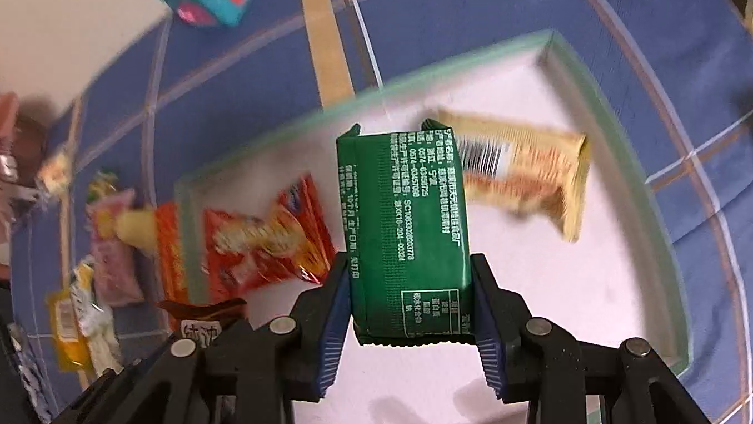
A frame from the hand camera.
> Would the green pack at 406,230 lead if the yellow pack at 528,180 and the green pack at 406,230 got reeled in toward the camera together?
yes
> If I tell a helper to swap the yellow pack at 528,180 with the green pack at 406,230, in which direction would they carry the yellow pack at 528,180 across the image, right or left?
left
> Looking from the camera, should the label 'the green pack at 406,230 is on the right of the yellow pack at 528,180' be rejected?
yes
